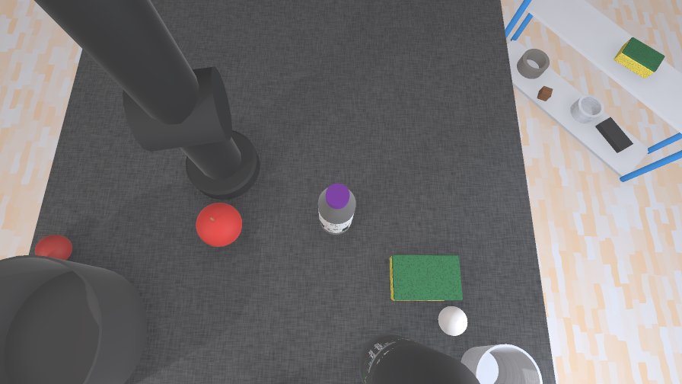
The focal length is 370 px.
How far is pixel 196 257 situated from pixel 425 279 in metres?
0.343

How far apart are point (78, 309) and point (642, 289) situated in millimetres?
1559

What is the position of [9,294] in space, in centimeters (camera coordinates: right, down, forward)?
(-44.8, 13.8, 49.5)

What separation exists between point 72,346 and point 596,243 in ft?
4.810

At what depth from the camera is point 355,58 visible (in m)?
0.669

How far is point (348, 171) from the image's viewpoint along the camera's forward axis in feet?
1.983

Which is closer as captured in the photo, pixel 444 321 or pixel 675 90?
pixel 444 321

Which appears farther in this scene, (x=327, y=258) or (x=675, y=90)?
(x=675, y=90)

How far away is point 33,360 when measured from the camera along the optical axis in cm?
50.4

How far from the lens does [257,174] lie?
1.932 feet

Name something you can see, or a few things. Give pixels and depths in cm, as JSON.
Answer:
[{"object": "sponge", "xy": [425, 277], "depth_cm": 53.0}, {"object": "ball", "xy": [452, 321], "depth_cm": 50.3}, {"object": "bottle", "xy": [336, 209], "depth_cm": 46.2}]

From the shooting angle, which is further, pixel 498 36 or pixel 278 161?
pixel 498 36

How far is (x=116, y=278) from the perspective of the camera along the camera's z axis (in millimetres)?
512

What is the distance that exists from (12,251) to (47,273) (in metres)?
0.949

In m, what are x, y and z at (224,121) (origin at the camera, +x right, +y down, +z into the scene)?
(-0.133, -0.081, 0.420)

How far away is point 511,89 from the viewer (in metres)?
0.660

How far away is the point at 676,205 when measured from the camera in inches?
51.86

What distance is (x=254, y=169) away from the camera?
56.7cm
